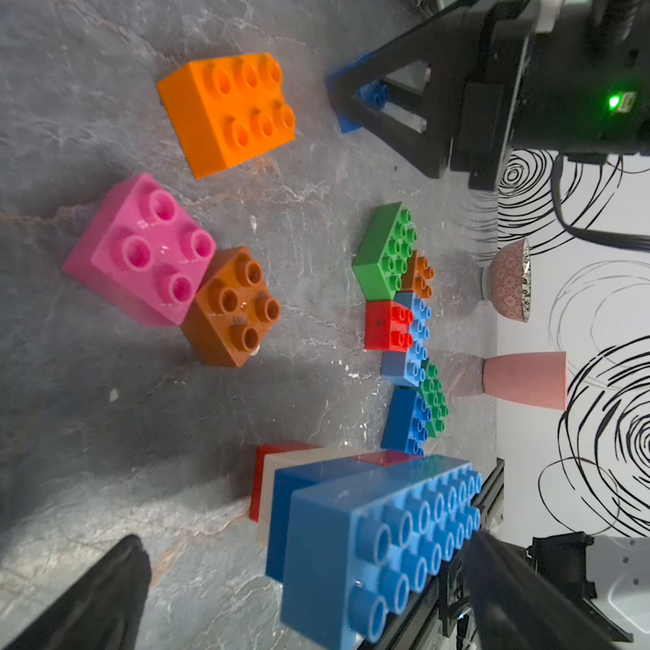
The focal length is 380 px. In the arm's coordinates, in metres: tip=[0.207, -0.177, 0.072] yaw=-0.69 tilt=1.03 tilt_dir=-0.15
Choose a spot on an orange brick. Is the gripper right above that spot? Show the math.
Orange brick: at (230, 111)
Going straight down, the gripper lands at: (304, 544)
Error right in the picture ≈ 0.020 m (measured in the arm's xy plane; from this camera angle, the point appears left of the landing spot)
Error up in the picture ≈ 0.124 m
Picture right, in the arm's axes = (cos(yaw), sin(yaw)) = (cos(-0.69), sin(-0.69)) = (0.771, -0.637)
Picture up, in the arm's axes = (-sin(yaw), cos(yaw)) = (0.637, 0.771)
Move = error right × picture right + error up × picture up = 0.020 × (0.771, -0.637) + 0.124 × (0.637, 0.771) = (0.094, 0.083) m
Target = tip + move = (0.207, -0.177) + (0.094, 0.083) = (0.301, -0.094) m
Distance to move = √(0.094² + 0.083²) = 0.125 m
Lined up (within 0.02 m)? 0.125 ≥ 0.02, so no
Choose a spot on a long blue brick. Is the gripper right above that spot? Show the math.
Long blue brick: at (377, 543)
Going straight down, the gripper lands at: (304, 544)
Error right in the picture ≈ 0.007 m
Error up in the picture ≈ 0.002 m
Picture right, in the arm's axes = (cos(yaw), sin(yaw)) = (cos(-0.69), sin(-0.69)) = (0.771, -0.637)
Picture up, in the arm's axes = (-sin(yaw), cos(yaw)) = (0.637, 0.771)
Move = error right × picture right + error up × picture up = 0.007 × (0.771, -0.637) + 0.002 × (0.637, 0.771) = (0.007, -0.003) m
Target = tip + move = (0.207, -0.177) + (0.007, -0.003) = (0.214, -0.180) m
Distance to move = √(0.007² + (-0.003)²) = 0.008 m
Lined up (within 0.02 m)? 0.008 < 0.02, so yes
